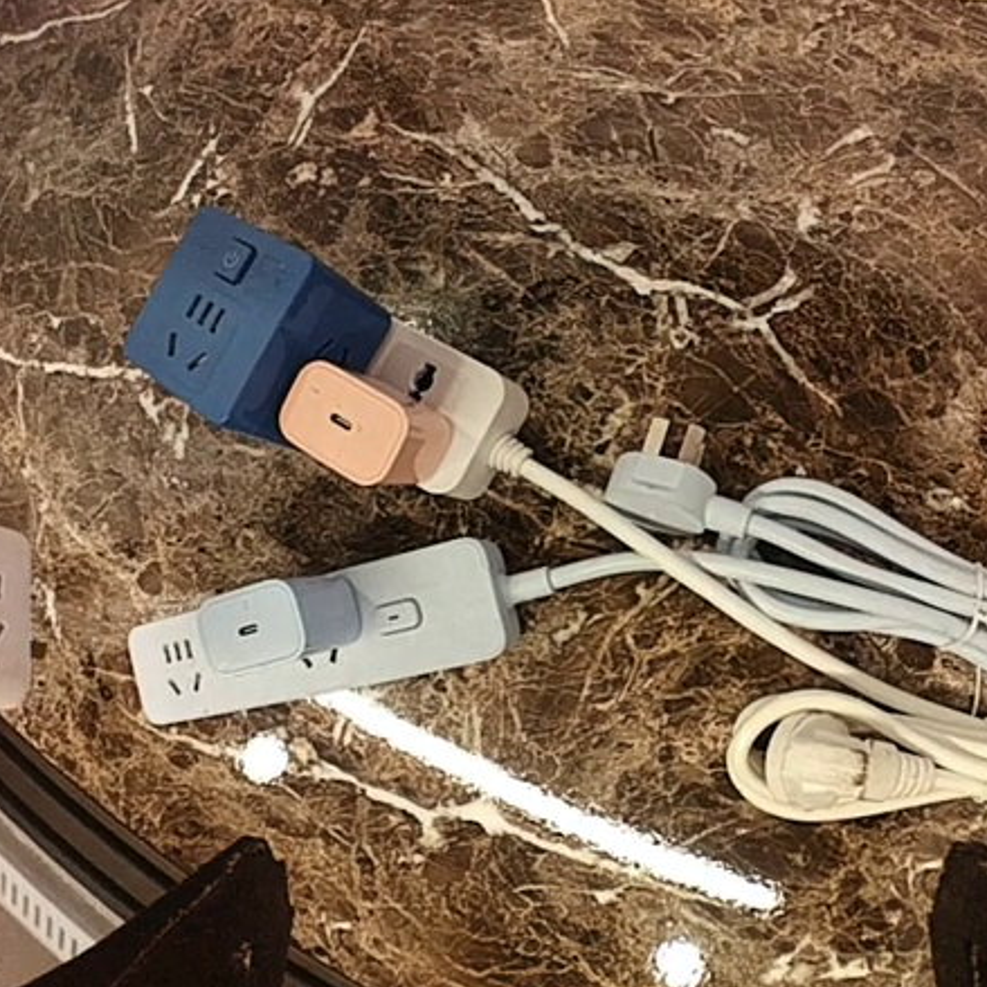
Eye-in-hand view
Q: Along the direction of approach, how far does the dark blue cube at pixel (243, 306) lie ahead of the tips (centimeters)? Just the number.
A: 15.5
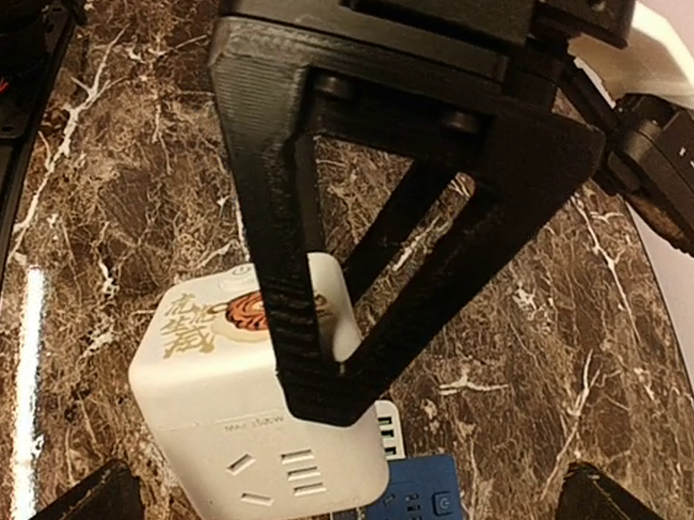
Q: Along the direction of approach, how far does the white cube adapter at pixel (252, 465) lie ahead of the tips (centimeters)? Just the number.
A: 1.8
